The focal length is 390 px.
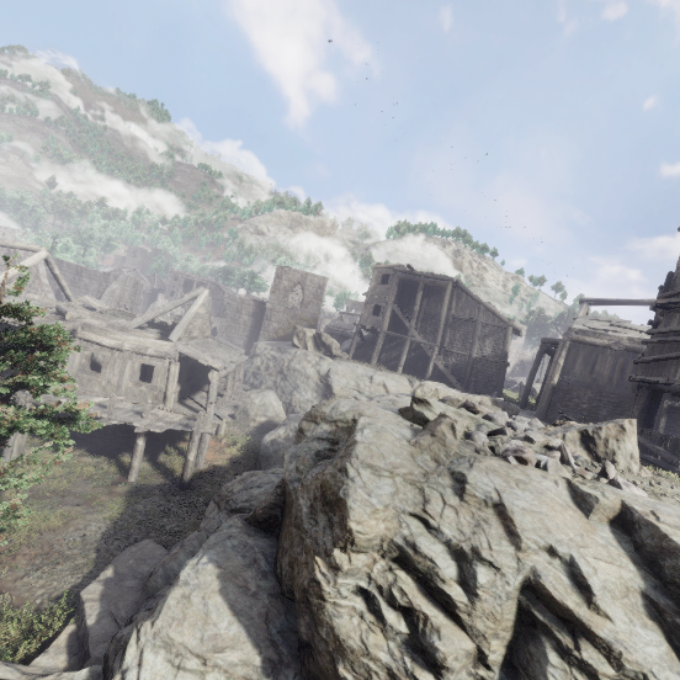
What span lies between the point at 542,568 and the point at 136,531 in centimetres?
1300

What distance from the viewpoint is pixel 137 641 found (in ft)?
23.5

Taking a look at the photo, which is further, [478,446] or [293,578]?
[478,446]

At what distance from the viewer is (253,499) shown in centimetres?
1196

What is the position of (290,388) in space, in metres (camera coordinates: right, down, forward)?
(-3.67, 3.58, 29.29)

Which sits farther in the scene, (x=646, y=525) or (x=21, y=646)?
(x=21, y=646)

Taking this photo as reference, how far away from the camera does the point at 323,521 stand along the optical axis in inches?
285

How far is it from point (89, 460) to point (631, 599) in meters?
19.7

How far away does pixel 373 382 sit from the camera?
2903 cm

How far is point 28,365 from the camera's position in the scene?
376 inches

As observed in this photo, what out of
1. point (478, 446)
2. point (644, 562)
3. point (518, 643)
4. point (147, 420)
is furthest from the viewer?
point (147, 420)

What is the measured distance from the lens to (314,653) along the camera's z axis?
21.8 ft

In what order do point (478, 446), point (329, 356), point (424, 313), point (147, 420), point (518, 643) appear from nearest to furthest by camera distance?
1. point (518, 643)
2. point (478, 446)
3. point (147, 420)
4. point (329, 356)
5. point (424, 313)

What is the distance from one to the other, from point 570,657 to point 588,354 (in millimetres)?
20507

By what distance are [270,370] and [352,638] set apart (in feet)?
84.5

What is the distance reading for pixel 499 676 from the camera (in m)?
5.88

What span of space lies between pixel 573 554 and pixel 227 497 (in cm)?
983

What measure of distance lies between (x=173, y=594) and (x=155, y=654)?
932 mm

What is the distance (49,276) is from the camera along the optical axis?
138 ft

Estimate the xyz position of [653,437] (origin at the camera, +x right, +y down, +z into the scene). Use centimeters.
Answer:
(1068, 333, 1349)

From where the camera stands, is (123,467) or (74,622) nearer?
(74,622)

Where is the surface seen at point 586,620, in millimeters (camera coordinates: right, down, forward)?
(3427, 3880, 5606)

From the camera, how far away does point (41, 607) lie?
10112mm
